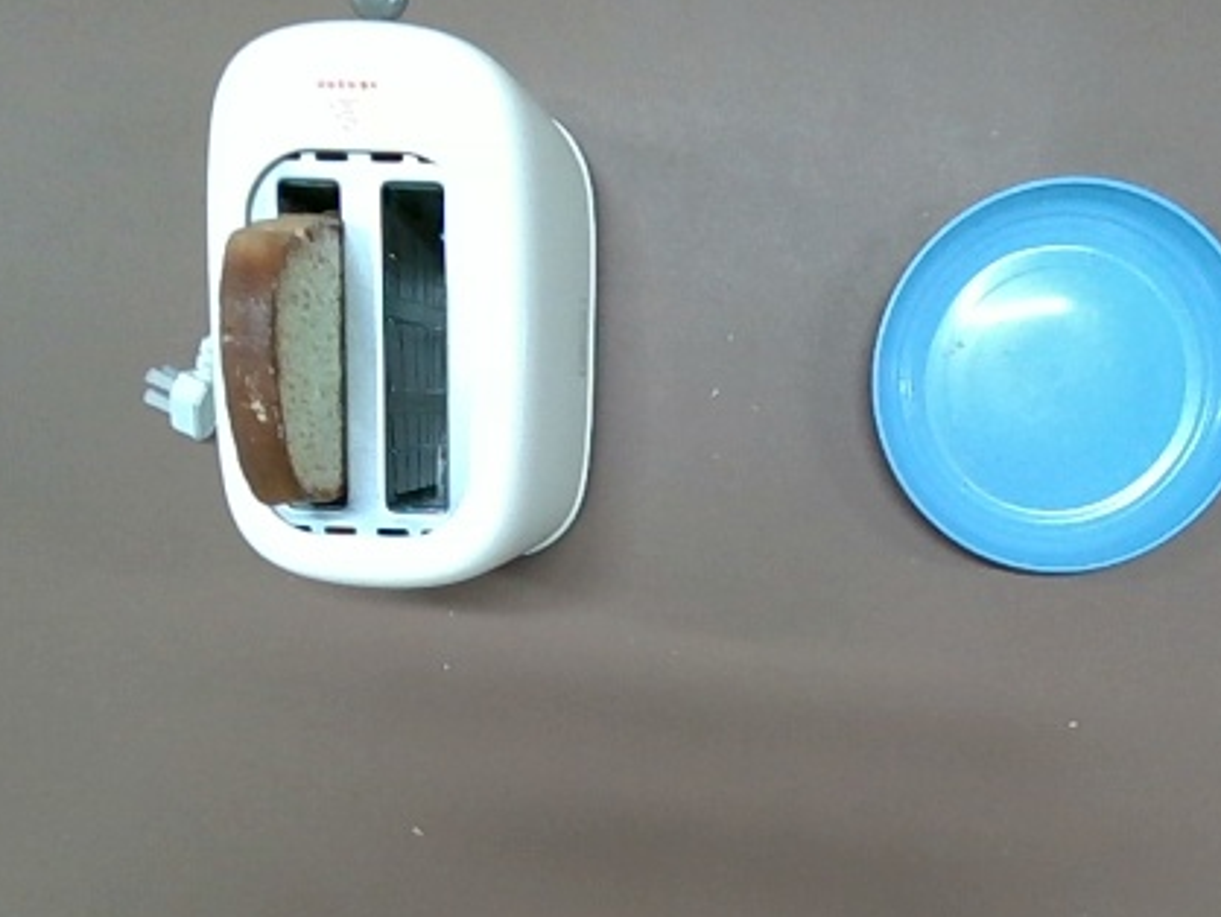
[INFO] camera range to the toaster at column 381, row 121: 43.2 cm
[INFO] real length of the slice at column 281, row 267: 10.2 cm
